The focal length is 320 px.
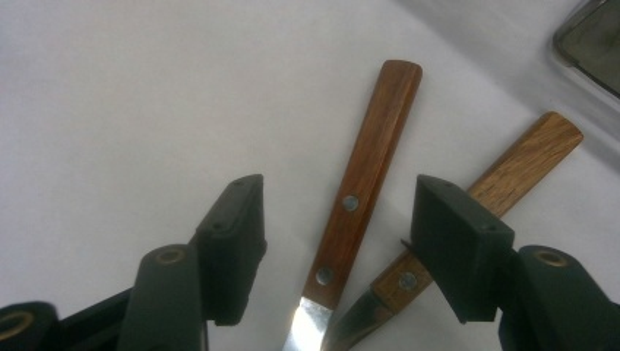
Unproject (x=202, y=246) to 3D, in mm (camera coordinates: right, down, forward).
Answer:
(-22, 15, 67)

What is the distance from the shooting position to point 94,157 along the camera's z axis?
0.14m

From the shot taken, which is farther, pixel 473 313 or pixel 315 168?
pixel 315 168

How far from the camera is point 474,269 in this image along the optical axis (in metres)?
0.07

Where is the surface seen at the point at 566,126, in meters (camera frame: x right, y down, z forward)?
(0.097, -0.018, 0.119)

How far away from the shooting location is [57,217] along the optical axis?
13.3 cm

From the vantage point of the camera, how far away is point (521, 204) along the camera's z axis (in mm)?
125

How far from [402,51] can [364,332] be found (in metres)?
0.12

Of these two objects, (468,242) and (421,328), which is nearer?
(468,242)

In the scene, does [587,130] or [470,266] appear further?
[587,130]

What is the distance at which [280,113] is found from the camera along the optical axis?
13.7cm

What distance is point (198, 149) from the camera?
0.14 meters

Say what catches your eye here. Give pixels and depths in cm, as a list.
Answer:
- wooden-handled knife [361,182]: 11.8 cm

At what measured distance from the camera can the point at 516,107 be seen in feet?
0.43

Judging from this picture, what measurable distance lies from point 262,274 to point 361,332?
1.68 inches

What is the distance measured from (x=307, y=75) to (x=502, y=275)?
106mm

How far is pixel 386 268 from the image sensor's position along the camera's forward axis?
0.385 ft

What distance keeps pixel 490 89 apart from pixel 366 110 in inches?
2.18
